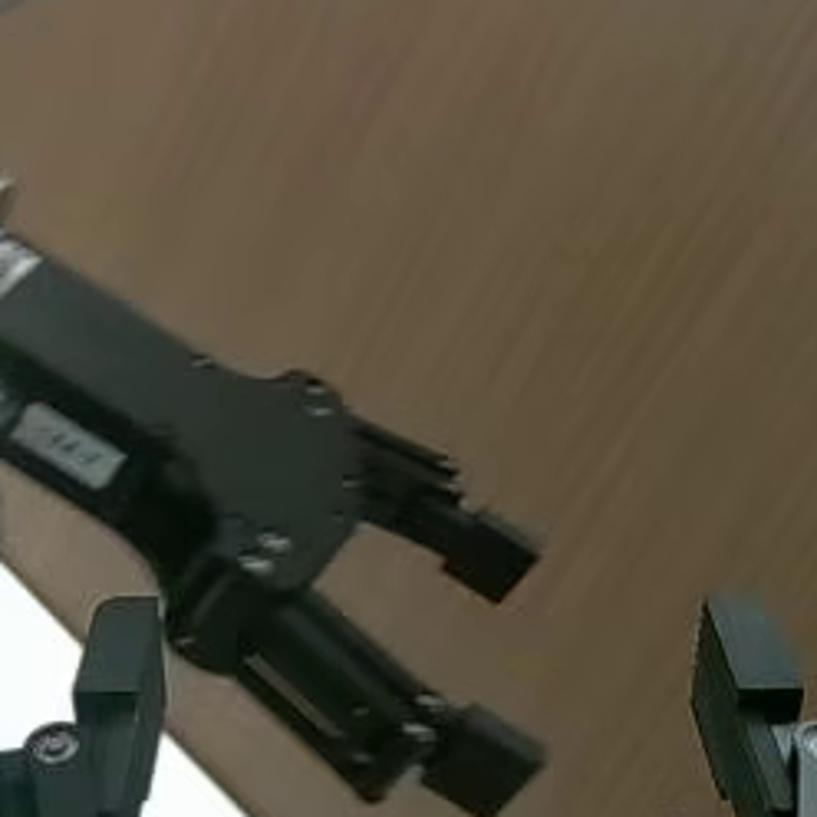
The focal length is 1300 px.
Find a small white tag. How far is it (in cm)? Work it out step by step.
Position in the image: (47, 433)
Opposite edges: (22, 419), (116, 474)
Size in the image = sqrt((116 - 22)^2 + (474 - 419)^2) = 109 px
Real size: about 2.2 cm
Distance = focal length * real size / size in the image = 1300 * 2.2 / 109 = 26.2 cm
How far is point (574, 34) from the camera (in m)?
0.501
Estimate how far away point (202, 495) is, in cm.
25.3
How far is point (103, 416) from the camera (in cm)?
25.5
